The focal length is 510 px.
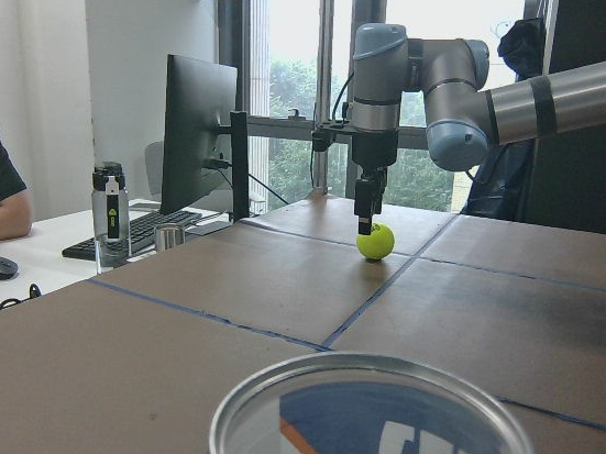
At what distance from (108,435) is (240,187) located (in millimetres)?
876

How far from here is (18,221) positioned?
1.275 meters

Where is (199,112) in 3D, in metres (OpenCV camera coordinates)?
(-0.227, -0.251, 1.123)

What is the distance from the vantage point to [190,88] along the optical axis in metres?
1.055

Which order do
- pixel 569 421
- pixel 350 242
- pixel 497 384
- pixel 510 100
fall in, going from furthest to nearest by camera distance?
pixel 350 242 > pixel 510 100 > pixel 497 384 > pixel 569 421

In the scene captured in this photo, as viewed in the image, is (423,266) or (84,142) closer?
(423,266)

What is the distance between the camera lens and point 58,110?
2241mm

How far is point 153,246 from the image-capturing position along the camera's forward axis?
119.5 cm

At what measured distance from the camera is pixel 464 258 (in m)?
0.944

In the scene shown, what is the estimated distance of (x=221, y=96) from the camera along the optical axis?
1.257 meters

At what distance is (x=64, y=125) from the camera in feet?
7.370

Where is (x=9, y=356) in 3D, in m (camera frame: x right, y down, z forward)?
(-0.319, 0.141, 0.558)

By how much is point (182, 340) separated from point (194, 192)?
0.593 metres

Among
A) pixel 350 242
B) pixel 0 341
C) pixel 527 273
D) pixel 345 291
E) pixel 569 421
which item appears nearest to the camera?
pixel 569 421

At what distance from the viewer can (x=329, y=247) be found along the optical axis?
38.74 inches

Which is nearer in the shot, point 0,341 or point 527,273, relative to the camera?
point 0,341

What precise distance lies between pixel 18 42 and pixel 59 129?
16.60 inches

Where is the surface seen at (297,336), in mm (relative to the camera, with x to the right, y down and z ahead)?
(-7, 134, 626)

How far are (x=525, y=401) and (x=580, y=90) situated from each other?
0.387 m

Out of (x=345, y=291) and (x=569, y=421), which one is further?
(x=345, y=291)

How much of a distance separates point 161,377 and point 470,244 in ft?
2.349

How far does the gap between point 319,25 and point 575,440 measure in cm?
118.2

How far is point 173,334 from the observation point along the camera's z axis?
0.621 m
